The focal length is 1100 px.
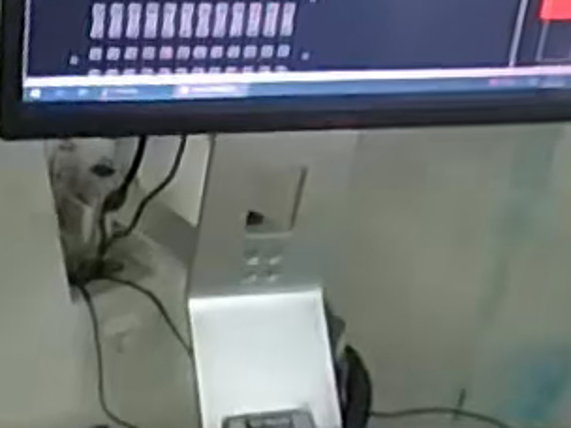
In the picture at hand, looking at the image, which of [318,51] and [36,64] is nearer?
[36,64]

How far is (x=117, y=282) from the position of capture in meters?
1.058

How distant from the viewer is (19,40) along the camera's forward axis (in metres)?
0.648

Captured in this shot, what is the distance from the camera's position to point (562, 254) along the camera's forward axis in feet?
5.609

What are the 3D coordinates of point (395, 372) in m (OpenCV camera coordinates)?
(0.171, 0.257, 1.930)

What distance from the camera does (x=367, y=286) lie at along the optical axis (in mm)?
1941

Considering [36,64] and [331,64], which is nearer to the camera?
[36,64]

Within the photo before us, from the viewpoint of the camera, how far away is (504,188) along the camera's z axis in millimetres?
1736

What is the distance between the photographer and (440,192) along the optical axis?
1815 millimetres

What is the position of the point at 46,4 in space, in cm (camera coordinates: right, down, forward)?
(-14.2, -12.5, 64.3)

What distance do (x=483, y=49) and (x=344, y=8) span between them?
0.371 ft

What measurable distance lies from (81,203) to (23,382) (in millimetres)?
172

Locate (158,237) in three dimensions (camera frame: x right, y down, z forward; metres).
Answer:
(-0.120, 0.023, 1.056)

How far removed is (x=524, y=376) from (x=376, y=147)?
1.309 feet

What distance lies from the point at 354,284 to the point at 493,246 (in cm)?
27.5

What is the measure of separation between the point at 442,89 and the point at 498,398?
110.5 cm

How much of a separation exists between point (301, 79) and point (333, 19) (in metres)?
0.044

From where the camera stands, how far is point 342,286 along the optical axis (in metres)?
1.965

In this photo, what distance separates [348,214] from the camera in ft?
6.281

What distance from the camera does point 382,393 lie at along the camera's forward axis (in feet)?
6.398
